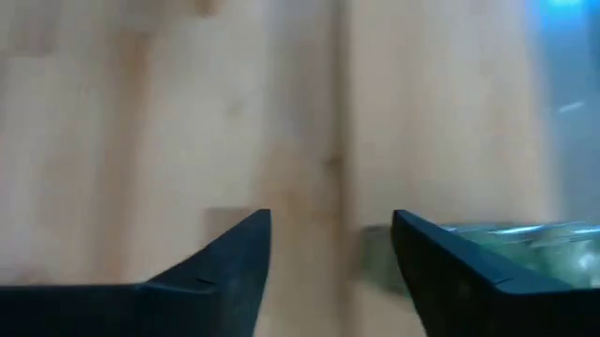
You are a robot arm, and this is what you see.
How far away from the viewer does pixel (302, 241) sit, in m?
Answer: 0.269
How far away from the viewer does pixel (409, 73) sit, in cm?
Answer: 26.5
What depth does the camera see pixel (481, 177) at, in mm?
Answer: 261
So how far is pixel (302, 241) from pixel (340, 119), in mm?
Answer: 121
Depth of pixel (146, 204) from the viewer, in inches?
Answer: 9.8
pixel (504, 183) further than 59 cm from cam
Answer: No
